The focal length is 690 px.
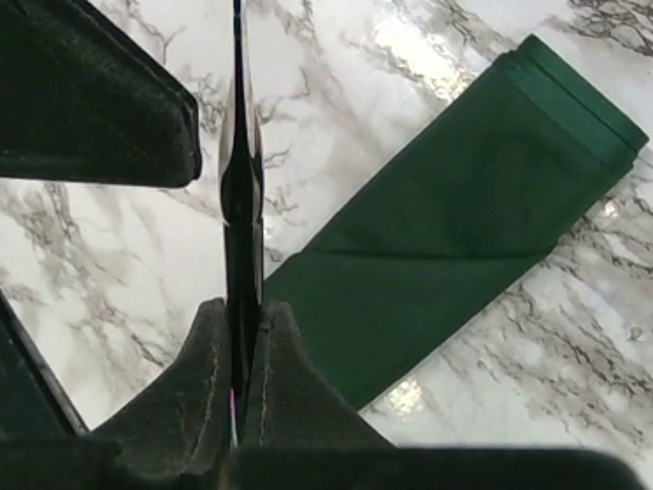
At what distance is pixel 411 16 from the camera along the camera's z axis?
37.1 cm

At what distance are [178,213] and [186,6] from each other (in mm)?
133

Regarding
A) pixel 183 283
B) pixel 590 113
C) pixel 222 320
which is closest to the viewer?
pixel 222 320

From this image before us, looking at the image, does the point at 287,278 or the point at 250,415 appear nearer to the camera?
the point at 250,415

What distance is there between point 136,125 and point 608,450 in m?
0.299

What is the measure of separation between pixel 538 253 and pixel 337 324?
0.101 meters

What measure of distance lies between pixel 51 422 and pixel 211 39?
10.58 inches

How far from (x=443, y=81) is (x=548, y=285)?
0.382 ft

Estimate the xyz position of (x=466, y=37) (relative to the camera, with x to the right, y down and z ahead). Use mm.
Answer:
(72, -107, 359)

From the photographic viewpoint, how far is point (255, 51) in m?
0.408

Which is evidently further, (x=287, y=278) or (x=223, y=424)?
(x=287, y=278)

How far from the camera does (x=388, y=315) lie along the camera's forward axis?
0.340m

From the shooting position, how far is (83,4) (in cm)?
7.5

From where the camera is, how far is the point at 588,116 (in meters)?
0.301

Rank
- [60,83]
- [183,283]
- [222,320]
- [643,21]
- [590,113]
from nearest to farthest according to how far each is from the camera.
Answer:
[60,83], [222,320], [590,113], [643,21], [183,283]

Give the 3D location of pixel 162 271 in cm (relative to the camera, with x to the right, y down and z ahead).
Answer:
(-10.2, 1.6, 42.2)

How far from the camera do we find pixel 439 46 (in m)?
0.364

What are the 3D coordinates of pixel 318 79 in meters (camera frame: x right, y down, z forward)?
(-0.005, -0.094, 0.390)

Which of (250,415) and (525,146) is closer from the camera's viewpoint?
(250,415)

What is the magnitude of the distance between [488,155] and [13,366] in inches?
13.61

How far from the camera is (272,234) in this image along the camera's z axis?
1.290ft

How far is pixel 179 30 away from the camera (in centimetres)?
43.2

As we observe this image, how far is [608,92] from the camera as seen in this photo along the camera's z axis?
0.330 metres
